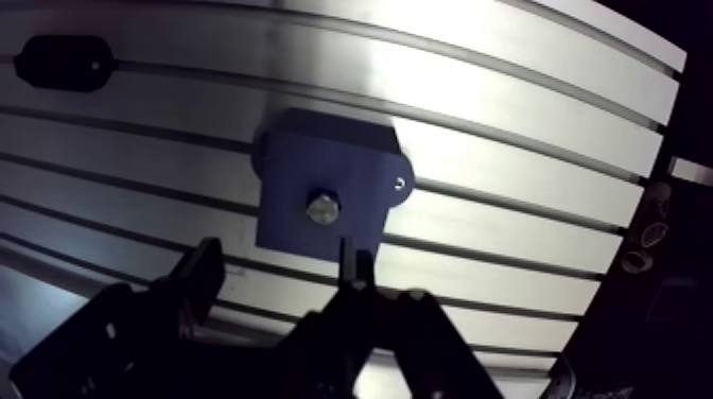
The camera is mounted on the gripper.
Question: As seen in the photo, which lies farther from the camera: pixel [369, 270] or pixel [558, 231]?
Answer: pixel [558, 231]

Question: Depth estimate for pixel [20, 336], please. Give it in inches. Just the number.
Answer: 15.2

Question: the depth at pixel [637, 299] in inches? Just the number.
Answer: 60.2

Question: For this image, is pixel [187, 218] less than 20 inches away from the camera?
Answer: Yes.

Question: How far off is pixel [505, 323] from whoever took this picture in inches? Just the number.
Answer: 13.9

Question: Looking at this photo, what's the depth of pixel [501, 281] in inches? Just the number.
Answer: 13.1

